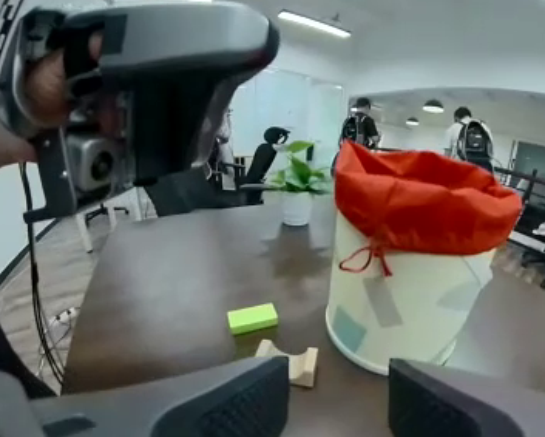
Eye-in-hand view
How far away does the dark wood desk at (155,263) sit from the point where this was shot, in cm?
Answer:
about 46.5 cm
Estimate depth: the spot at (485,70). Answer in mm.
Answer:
about 2162 mm
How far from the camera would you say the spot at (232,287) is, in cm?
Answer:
about 37.9 cm
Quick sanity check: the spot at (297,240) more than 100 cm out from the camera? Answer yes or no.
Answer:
no
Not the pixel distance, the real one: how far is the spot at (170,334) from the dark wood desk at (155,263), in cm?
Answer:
about 21.7 cm
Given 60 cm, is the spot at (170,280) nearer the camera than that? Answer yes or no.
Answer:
yes
